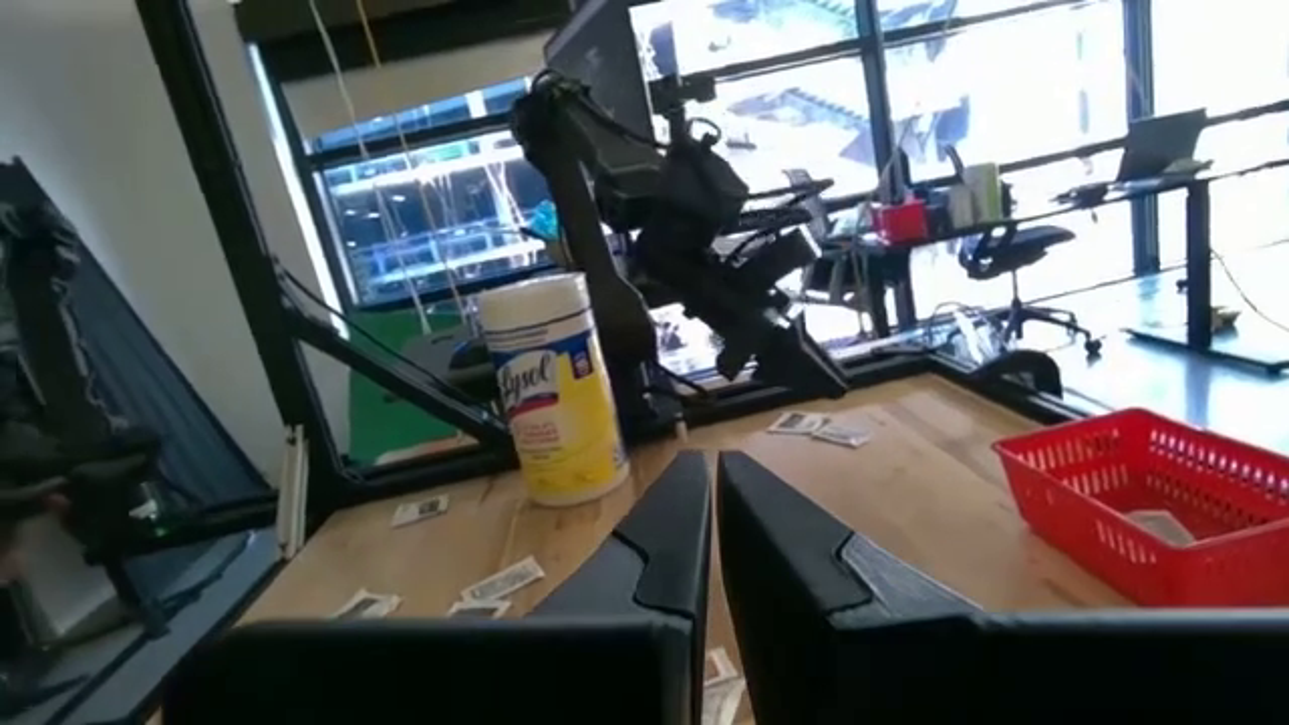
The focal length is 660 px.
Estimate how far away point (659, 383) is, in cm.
80.0
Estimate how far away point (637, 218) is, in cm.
54.5
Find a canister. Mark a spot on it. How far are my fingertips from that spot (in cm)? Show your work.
Where the fingertips would meet: at (719, 477), depth ≈ 10.9 cm
Canister: at (548, 387), depth ≈ 59.1 cm
Forward = object depth − fingertip depth = 59.1 − 10.9 = 48.2 cm
Right of the fingertips ≈ -10.7 cm
Down from the fingertips ≈ 0.2 cm
Straight-line distance = √(forward² + right² + down²) = √(48.2² + (-10.7)² + 0.2²) = 49.4 cm
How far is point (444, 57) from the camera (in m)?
3.09
